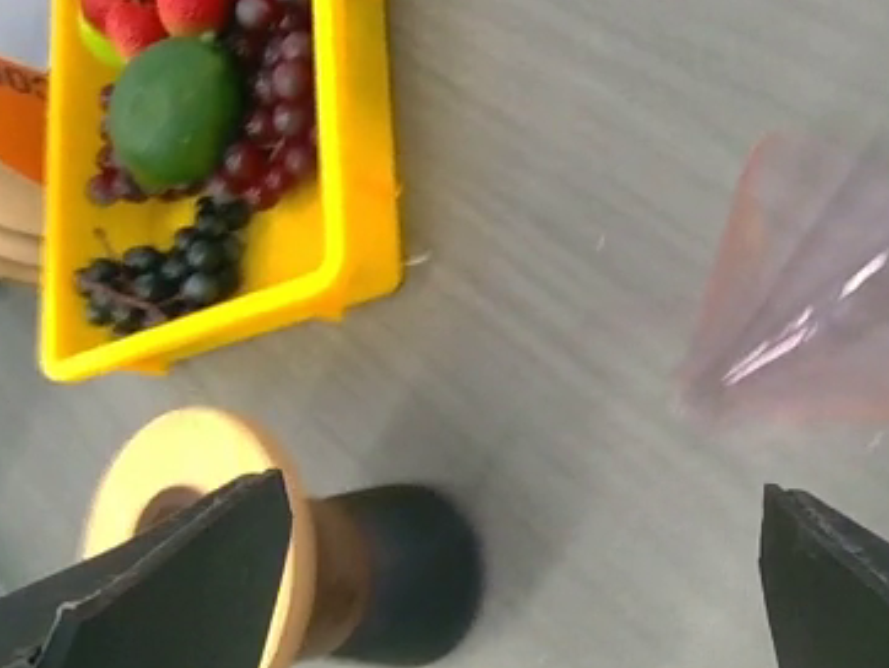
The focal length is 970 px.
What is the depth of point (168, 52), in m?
0.499
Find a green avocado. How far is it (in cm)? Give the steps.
Location: (175, 109)
Edges: (165, 39), (187, 184)
Span in pixels = sqrt((187 - 165)^2 + (184 - 39)^2) = 147 px
Physical span: about 7.6 cm
Distance from the camera = focal length * physical span / span in pixels = 970 * 7.6 / 147 = 50.1 cm
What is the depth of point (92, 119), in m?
0.614
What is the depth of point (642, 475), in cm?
42.0
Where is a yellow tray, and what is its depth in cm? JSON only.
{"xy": [318, 273], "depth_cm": 45.6}
